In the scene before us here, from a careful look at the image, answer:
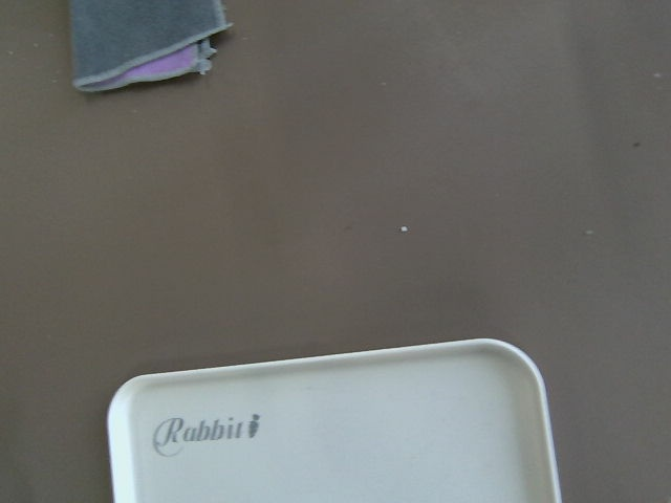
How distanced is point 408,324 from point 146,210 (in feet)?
0.723

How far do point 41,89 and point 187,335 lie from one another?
0.249 m

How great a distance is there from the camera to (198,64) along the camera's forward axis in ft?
1.216

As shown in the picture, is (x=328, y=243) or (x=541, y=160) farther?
(x=328, y=243)

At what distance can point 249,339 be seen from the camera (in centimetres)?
35.3

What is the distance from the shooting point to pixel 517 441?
0.996 feet

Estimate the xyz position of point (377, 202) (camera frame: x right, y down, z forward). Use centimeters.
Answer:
(2.8, -3.3, 33.5)

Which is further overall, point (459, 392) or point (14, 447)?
point (14, 447)

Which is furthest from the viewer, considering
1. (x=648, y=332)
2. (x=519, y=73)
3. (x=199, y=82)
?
(x=199, y=82)

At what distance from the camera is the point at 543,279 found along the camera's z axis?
307 millimetres

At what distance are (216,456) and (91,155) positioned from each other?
0.844 feet

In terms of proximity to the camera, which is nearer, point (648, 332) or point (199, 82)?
point (648, 332)

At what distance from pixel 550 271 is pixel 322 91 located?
199 mm

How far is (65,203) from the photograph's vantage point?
39.9 cm

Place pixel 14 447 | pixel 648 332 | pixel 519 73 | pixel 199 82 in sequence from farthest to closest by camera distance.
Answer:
pixel 14 447
pixel 199 82
pixel 519 73
pixel 648 332

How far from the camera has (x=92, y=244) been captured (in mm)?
391

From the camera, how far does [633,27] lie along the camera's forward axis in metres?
0.301

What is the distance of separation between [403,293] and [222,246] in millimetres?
138

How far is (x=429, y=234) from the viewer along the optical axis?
1.069 ft

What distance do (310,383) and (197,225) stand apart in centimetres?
14.5

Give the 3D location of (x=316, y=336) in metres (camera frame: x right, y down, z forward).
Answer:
(-0.015, 0.061, 0.341)

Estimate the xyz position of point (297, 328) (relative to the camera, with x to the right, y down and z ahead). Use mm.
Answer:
(-28, 56, 345)

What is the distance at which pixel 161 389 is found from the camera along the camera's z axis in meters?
0.364
